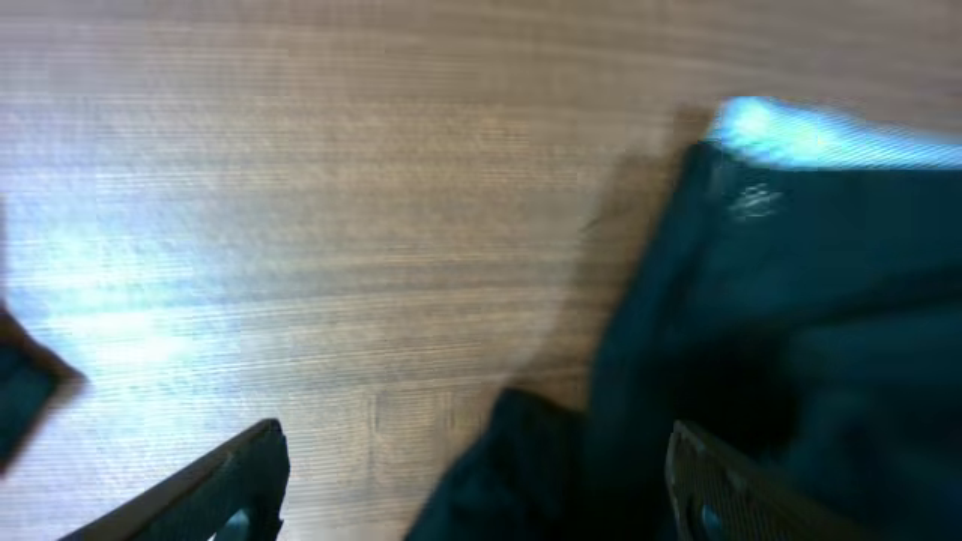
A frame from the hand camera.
How far apart sideways are the gripper tips and the black cloth near (783, 338), and in what direction, in cm? Count right as positive.
=> +17.4
Need depth of the black cloth near (783, 338) from the camera. Give it in cm.
=> 27.8
